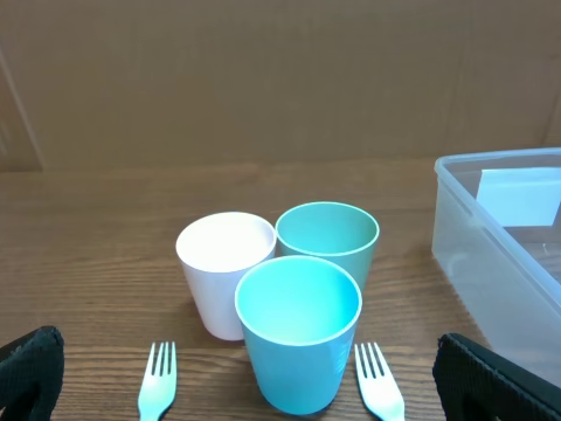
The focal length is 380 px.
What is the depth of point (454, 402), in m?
0.087
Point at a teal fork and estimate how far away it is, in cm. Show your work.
Location: (159, 381)
Endpoints: (144, 378), (176, 386)
Size in pixels = √((176 − 144)² + (386 − 378)²) = 33 px
Actual size ≈ 2.5 cm
Distance = focal length × actual size / size in pixels = 380 × 2.5 / 33 = 28.8 cm
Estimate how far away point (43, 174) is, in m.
0.646
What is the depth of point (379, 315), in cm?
32.0
